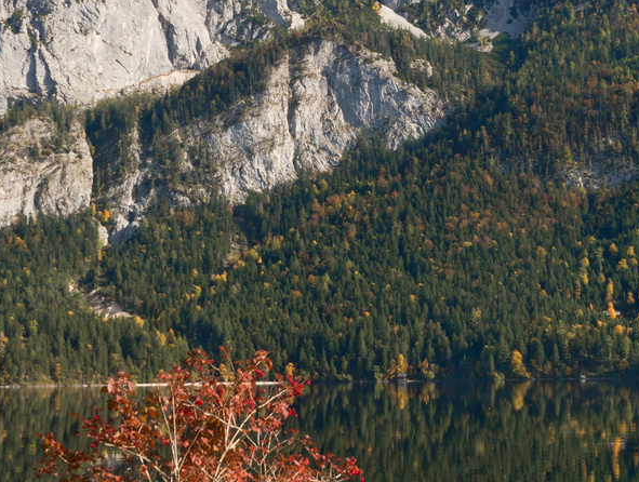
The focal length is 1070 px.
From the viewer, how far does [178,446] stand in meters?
14.4

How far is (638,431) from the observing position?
78.1m

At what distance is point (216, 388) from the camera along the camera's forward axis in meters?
14.3

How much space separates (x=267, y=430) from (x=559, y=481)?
39.4 metres

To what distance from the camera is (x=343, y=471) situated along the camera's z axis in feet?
48.6

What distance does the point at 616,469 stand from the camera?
5517 cm

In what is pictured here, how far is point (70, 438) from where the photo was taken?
7839 cm

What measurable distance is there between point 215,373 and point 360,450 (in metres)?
55.4

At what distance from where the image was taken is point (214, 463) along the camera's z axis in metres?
14.0

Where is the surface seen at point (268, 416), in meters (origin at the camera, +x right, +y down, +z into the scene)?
(-0.67, 2.32, 14.33)

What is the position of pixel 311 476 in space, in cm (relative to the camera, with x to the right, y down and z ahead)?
(-9, 306, 1412)

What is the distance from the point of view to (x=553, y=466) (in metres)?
57.9

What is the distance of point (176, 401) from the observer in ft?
46.0

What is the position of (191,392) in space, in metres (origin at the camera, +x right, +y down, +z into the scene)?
(-1.70, 2.03, 14.50)
